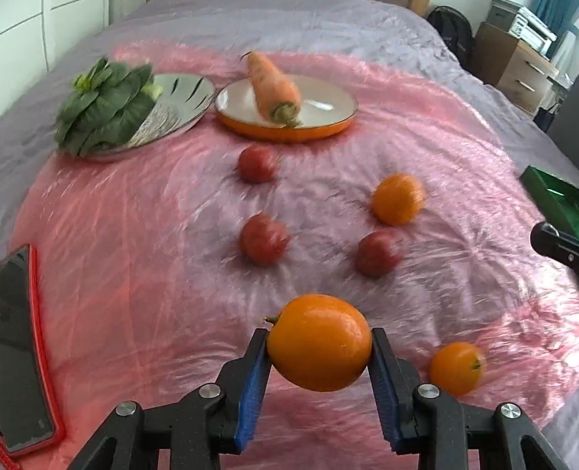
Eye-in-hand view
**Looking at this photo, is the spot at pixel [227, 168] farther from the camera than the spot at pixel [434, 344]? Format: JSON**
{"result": true}

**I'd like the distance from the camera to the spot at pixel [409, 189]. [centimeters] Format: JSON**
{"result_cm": 21.5}

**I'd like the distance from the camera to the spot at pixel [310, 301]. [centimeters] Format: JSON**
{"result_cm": 10.3}

